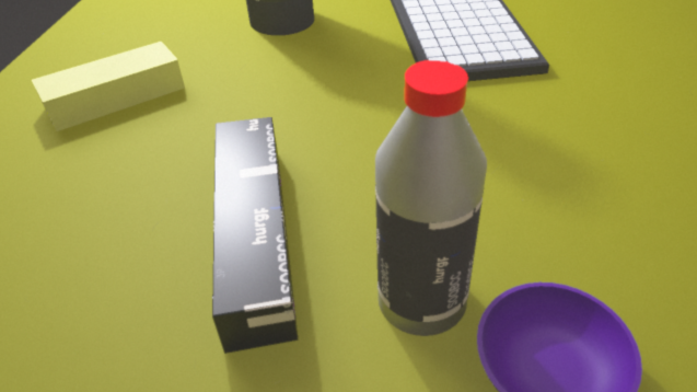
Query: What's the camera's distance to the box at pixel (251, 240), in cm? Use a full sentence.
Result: The range from the camera to the box at pixel (251, 240) is 38.6 centimetres.
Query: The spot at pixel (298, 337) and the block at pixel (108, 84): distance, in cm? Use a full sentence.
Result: Going straight from the spot at pixel (298, 337) to the block at pixel (108, 84) covers 31.7 centimetres.
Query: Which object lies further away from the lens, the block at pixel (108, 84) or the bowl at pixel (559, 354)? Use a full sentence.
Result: Of the two, the block at pixel (108, 84) and the bowl at pixel (559, 354), the farther is the block.
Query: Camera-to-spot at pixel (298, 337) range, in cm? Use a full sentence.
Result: From where the picture was taken, the spot at pixel (298, 337) is about 37.7 centimetres away.
